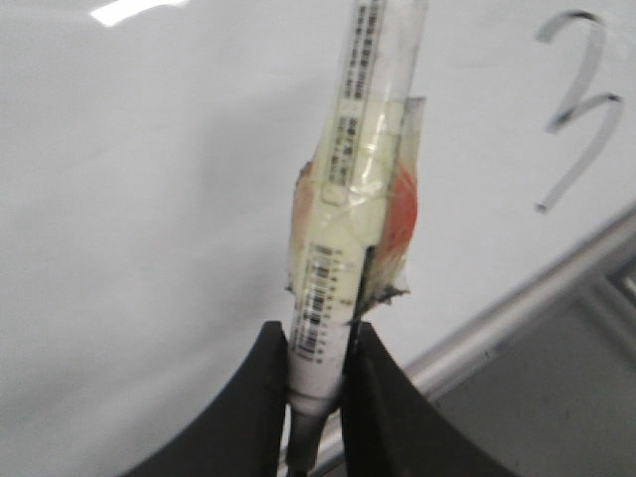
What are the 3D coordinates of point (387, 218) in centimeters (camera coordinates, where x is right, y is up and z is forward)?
(1.3, 0.0, 9.3)

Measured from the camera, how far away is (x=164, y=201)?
0.17 meters

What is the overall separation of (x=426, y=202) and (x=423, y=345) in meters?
0.08

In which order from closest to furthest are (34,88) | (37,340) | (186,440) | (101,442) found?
(186,440) < (34,88) < (37,340) < (101,442)

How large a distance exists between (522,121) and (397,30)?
17.1cm

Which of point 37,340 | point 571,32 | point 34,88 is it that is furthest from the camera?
point 571,32

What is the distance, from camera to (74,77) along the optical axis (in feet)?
0.48

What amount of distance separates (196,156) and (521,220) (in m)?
0.17

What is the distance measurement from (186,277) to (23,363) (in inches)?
2.27

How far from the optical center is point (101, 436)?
0.18m

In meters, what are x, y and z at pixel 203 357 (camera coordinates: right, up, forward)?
(-0.045, -0.054, 0.192)

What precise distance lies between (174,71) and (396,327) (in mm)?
151

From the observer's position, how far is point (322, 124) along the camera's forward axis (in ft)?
0.61

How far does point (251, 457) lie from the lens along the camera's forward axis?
2.55 inches

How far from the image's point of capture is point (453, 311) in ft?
0.82

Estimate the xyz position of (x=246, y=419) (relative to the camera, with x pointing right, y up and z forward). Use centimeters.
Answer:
(-1.1, -3.0, 7.5)

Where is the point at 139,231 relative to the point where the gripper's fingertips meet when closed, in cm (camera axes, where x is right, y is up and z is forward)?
(-6.0, 2.9, 5.1)

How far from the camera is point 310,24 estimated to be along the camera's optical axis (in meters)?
0.17

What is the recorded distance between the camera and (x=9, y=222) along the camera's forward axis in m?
0.15

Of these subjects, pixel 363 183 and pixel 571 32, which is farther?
pixel 571 32

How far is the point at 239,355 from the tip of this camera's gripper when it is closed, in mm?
92

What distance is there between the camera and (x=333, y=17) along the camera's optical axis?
0.18 meters

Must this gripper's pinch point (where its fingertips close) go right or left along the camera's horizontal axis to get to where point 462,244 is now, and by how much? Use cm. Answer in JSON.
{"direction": "right", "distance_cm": 7.0}

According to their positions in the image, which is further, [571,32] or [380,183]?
[571,32]

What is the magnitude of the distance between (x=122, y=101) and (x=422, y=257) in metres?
0.14

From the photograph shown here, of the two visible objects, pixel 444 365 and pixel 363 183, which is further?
pixel 444 365

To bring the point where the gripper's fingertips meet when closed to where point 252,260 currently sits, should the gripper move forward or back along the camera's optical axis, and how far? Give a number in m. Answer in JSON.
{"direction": "forward", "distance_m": 0.074}
